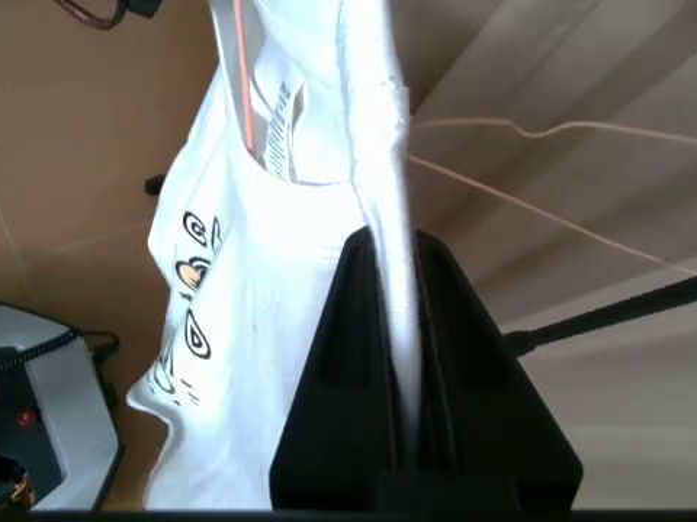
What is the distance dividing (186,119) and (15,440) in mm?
921

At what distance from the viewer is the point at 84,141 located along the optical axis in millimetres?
1253

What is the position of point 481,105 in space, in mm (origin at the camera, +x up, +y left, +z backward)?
(256, -218, -756)

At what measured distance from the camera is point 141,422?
108.6 centimetres

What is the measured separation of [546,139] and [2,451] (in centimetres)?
104.7

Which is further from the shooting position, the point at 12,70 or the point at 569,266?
the point at 12,70

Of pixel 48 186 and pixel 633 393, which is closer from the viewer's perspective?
pixel 633 393

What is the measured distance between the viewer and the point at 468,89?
75.0 cm

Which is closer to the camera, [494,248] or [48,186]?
[494,248]

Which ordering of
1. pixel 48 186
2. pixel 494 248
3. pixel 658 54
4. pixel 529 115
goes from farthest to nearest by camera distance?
pixel 48 186 > pixel 494 248 > pixel 529 115 > pixel 658 54

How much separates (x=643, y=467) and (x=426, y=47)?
791 mm

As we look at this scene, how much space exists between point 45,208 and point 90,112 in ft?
0.99

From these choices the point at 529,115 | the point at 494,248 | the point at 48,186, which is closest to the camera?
the point at 529,115

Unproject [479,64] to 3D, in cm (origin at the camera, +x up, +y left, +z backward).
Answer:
(29.6, -19.8, -69.1)

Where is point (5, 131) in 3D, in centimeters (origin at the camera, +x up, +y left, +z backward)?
(33.3, 87.7, -119.5)

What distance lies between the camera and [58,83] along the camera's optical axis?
127.6 cm

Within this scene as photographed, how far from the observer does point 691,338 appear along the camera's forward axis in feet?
1.99

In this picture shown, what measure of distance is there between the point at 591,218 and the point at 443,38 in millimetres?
367

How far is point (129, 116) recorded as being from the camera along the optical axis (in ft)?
4.32

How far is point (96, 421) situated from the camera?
865mm

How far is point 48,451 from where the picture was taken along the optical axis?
32.74 inches

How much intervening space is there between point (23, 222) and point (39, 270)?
130mm

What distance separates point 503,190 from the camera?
32.18 inches
